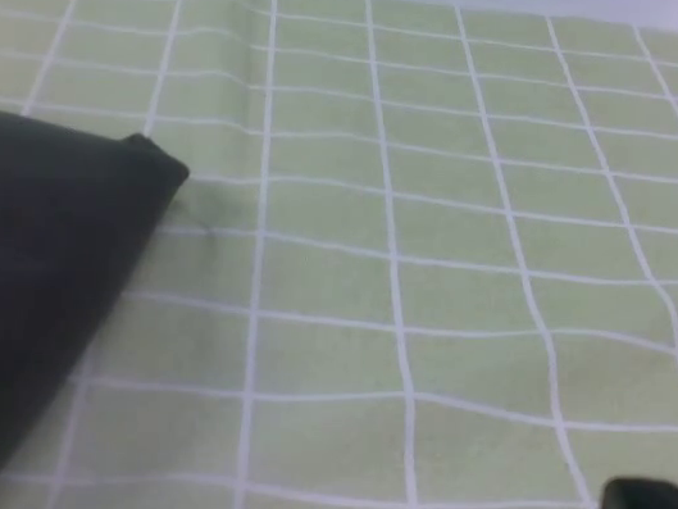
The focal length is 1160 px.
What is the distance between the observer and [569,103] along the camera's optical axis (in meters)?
0.546

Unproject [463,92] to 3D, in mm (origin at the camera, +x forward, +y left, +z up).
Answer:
(540, -58, 75)

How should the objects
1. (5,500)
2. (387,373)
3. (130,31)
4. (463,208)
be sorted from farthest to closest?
(130,31) > (463,208) > (387,373) > (5,500)

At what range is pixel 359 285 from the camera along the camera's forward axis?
40.3 cm

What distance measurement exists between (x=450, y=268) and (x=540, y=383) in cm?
6.3

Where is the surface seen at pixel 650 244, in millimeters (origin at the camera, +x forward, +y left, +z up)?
(453, -122, 4)

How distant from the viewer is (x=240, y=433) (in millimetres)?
335

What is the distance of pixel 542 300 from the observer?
410mm

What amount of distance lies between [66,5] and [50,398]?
279mm

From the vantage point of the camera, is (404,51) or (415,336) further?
(404,51)

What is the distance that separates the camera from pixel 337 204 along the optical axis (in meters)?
0.442

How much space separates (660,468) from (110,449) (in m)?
0.162

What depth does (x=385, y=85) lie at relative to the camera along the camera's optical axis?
0.533 metres

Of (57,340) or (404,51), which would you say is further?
(404,51)

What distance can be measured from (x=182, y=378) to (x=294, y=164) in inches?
5.42

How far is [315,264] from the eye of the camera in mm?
408

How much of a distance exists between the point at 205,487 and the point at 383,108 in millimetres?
241

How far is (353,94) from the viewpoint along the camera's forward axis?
520mm

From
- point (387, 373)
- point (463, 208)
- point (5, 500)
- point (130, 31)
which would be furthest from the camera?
point (130, 31)

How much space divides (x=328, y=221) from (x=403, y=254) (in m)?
0.032

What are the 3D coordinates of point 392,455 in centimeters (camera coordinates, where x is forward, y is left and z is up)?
(33.7, -1.6, -5.8)

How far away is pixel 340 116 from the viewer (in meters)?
0.502

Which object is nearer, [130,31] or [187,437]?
[187,437]
